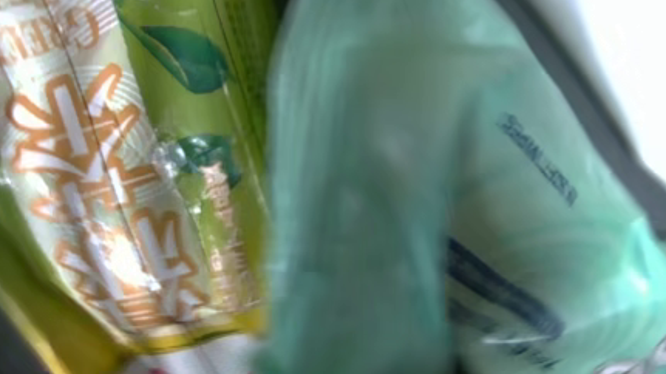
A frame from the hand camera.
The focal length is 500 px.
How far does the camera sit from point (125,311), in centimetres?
9.0 centimetres
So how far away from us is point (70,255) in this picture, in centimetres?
8.8 centimetres
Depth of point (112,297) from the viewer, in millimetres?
90 millimetres
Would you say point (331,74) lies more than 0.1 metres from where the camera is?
No
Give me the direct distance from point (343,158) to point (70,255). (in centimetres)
5.1 centimetres
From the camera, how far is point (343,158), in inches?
3.2 inches
